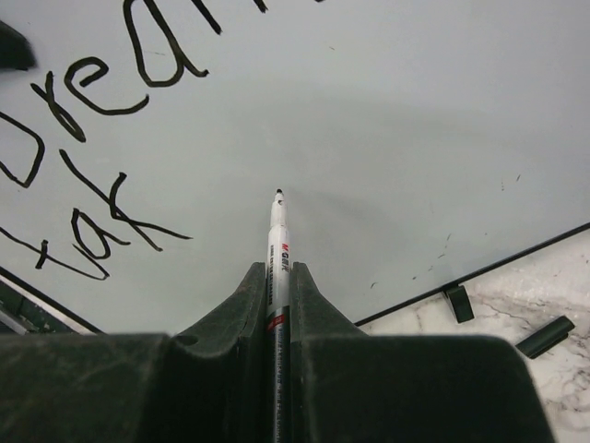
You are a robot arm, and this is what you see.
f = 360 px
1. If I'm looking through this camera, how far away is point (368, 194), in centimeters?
roughly 22.7cm
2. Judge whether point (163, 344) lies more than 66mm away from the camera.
no
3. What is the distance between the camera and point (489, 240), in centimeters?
roughly 26.2cm
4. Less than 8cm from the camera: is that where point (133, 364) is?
yes
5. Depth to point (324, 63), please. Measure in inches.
roughly 7.0in
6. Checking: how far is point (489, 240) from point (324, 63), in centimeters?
roughly 17.7cm
